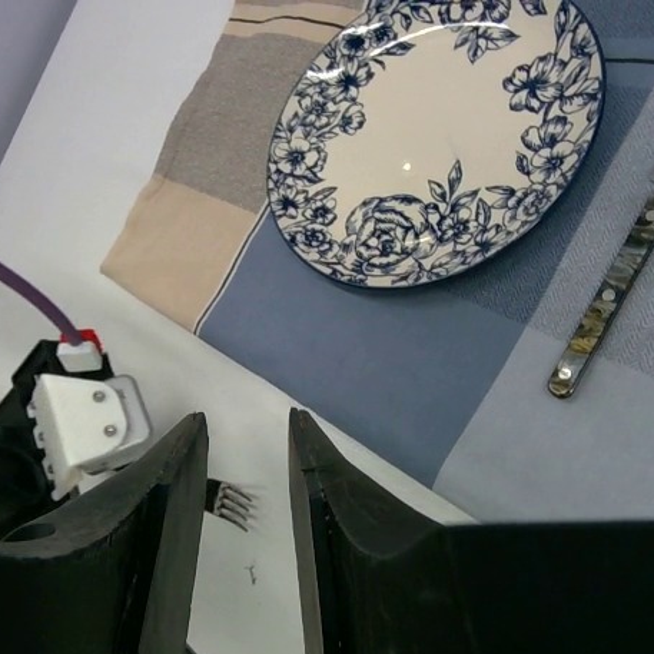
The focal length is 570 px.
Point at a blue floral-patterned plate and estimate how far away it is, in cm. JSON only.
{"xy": [441, 122], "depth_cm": 36.2}
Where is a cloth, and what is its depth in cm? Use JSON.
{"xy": [431, 372], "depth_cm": 33.2}
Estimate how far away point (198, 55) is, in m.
0.523
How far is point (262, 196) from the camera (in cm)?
43.7
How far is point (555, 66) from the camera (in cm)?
32.5
